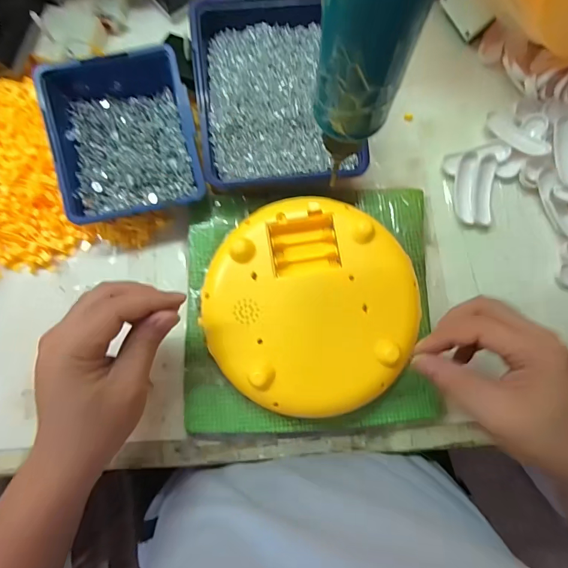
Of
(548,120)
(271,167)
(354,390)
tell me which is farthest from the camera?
(548,120)

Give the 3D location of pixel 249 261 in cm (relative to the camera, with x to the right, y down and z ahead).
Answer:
(-2.8, -1.8, 30.9)

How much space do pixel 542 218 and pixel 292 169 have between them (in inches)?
9.99

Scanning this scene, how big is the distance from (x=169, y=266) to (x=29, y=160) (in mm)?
156

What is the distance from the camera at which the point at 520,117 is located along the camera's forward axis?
374mm

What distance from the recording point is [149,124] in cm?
36.6

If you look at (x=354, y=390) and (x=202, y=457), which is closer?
(x=354, y=390)

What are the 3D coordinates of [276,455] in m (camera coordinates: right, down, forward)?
(-0.007, 0.155, 0.338)

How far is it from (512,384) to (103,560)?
80.7cm

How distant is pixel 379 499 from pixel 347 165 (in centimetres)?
27.1

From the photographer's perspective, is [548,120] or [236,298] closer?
[236,298]

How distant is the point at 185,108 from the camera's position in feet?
1.100

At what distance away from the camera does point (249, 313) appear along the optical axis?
0.303 metres

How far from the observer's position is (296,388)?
0.973 ft

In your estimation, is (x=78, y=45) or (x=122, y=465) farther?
(x=78, y=45)

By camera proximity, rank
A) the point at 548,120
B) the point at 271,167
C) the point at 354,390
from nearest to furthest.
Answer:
the point at 354,390, the point at 271,167, the point at 548,120

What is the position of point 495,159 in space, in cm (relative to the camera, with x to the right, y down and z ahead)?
(21.1, -12.4, 36.9)

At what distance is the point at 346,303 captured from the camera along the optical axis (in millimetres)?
308

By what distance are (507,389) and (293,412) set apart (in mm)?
152

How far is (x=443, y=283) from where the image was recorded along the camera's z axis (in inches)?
14.26

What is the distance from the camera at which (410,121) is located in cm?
39.2

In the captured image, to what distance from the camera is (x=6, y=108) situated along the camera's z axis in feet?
1.182

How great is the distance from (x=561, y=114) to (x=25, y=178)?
0.511 metres
